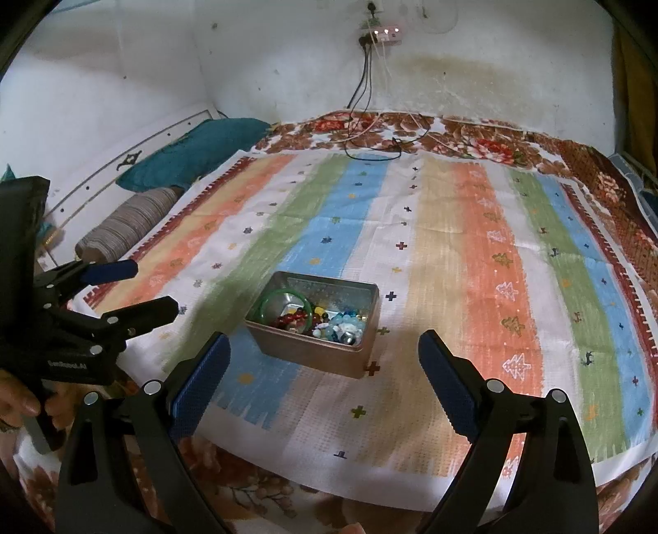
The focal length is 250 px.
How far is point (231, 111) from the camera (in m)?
1.15
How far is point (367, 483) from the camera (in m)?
0.17
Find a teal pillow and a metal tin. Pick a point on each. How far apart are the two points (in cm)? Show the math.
Teal pillow: at (193, 156), depth ≈ 81.8 cm
Metal tin: at (330, 293), depth ≈ 33.8 cm
Difference across the image ≈ 71.0 cm
Depth difference = 81.8 − 33.8 = 48.0 cm
Distance = √(difference across the image² + depth difference²) = √(71.0² + 48.0²) = 85.7 cm
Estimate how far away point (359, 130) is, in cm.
92.8
